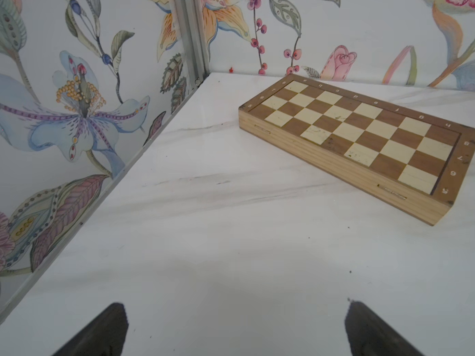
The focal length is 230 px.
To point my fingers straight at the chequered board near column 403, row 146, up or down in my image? up
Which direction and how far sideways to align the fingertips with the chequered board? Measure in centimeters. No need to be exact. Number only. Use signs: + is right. 17
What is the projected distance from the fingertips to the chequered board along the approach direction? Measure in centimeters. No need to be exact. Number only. 16
